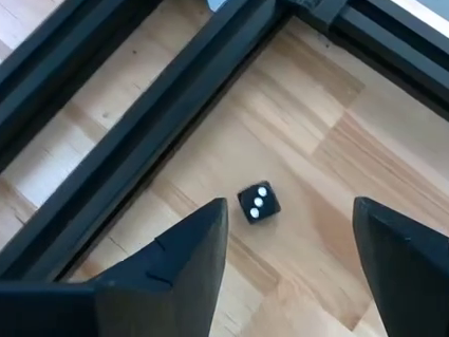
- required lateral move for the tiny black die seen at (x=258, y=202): left
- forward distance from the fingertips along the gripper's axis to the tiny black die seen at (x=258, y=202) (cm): 2
